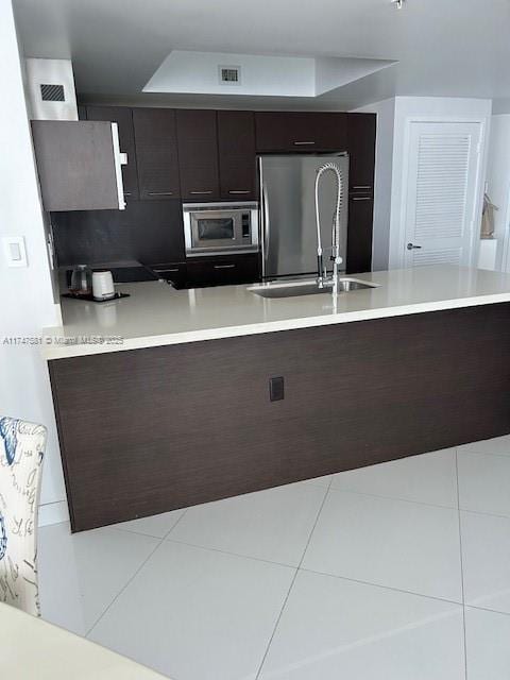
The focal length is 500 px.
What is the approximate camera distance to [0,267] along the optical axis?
1.97 metres

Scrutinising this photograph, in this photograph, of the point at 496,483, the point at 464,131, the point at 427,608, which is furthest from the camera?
the point at 464,131

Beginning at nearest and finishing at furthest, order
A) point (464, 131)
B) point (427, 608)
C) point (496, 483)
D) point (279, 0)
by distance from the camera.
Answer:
1. point (427, 608)
2. point (279, 0)
3. point (496, 483)
4. point (464, 131)

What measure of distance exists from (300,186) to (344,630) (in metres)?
3.66

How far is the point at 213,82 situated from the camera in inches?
158

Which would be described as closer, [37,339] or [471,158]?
[37,339]

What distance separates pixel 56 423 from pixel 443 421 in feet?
6.49

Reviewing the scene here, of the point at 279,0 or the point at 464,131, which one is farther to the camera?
the point at 464,131

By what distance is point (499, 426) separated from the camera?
290 cm

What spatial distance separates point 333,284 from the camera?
269cm

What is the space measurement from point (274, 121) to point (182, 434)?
10.5 feet

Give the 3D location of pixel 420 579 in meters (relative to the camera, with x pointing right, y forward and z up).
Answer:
(0.60, 1.82, -0.87)

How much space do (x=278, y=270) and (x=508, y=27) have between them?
8.25 feet

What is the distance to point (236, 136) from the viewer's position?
4301mm

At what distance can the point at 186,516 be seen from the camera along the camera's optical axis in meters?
2.24

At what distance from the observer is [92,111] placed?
3.91m

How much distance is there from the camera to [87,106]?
3.89 m

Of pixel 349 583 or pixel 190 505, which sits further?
pixel 190 505

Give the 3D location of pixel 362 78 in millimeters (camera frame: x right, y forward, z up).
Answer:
(766, 3566, 1859)

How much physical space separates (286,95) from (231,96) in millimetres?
464

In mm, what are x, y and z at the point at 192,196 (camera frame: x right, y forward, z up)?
(-532, 4301, 1232)

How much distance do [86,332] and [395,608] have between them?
1.50 metres

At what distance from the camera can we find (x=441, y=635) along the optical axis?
1572 mm
